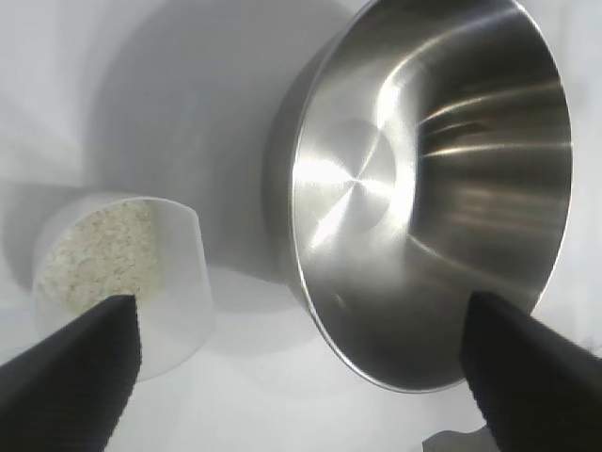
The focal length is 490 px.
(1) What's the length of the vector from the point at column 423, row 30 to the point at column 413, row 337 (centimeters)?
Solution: ~18.6 centimeters
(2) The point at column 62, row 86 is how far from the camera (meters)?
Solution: ~0.239 meters
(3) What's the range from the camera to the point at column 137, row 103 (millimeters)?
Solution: ~259 millimeters
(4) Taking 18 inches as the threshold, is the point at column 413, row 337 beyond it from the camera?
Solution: no
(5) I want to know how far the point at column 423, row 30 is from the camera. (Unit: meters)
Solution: ~0.290 meters
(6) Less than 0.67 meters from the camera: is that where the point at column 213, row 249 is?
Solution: yes
